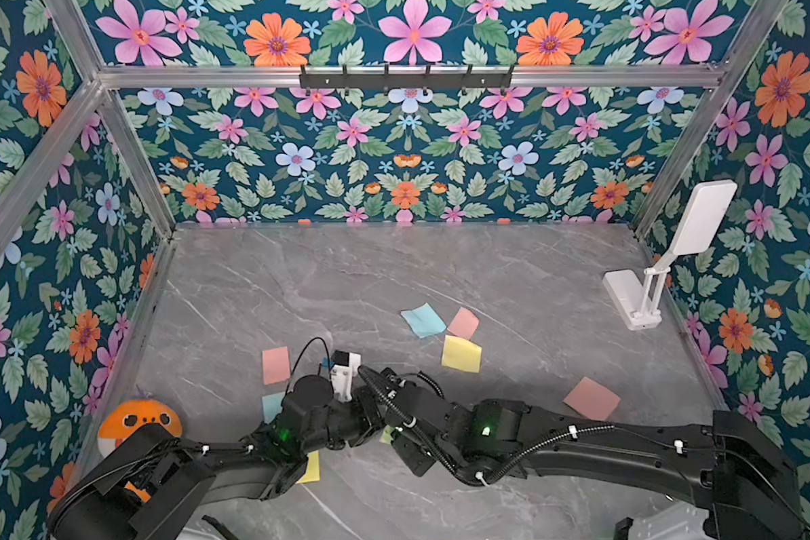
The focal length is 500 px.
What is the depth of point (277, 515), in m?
0.818
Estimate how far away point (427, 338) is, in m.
1.023
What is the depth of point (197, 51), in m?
0.921
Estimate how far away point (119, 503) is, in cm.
45.9
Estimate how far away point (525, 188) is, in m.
1.187
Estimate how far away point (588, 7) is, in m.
0.865
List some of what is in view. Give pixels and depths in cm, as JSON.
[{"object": "black hook rail", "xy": [346, 79], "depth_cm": 93.6}, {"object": "white phone stand", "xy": [707, 202], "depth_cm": 81.6}]
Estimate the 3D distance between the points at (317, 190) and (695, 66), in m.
0.810
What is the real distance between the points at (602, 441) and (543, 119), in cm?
74.7
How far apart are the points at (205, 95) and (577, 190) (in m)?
0.860
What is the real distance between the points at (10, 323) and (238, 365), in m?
0.381
